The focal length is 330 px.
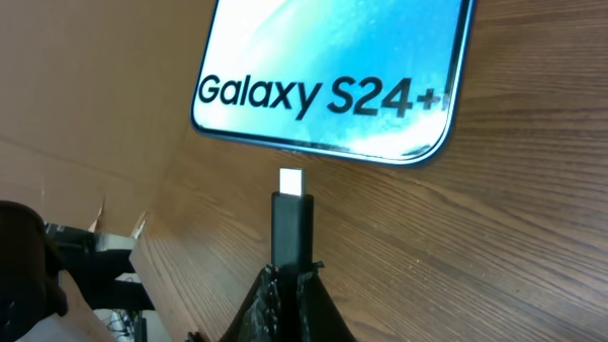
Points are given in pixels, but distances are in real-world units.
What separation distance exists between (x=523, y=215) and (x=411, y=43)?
30.5cm

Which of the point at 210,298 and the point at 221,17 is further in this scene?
the point at 210,298

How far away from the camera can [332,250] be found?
437 mm

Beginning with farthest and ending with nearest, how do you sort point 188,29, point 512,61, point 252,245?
point 188,29 → point 252,245 → point 512,61

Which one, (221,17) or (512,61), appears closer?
(221,17)

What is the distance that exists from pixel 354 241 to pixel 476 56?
10.52 inches

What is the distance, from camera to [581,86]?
309 millimetres

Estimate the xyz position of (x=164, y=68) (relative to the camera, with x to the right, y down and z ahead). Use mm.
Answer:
(-350, -257, 808)

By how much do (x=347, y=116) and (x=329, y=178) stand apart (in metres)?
0.408

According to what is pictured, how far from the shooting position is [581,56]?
0.317m

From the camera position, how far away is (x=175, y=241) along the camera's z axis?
723 mm

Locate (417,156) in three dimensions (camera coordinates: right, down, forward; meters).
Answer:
(0.023, -0.003, 0.067)

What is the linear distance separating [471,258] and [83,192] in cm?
81.5

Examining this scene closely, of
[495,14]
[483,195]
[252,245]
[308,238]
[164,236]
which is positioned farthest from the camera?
[164,236]

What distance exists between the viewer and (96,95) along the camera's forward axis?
0.730 meters

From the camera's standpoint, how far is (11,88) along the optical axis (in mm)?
637

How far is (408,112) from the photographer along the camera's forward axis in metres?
0.069

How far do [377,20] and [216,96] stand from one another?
4.9 centimetres

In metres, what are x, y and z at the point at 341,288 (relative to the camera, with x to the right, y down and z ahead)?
(0.046, 0.146, 0.410)

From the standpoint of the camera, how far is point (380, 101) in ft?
0.235

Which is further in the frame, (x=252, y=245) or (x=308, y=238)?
(x=252, y=245)

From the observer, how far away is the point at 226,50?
0.315 ft

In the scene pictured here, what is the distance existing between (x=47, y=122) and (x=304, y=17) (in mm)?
819
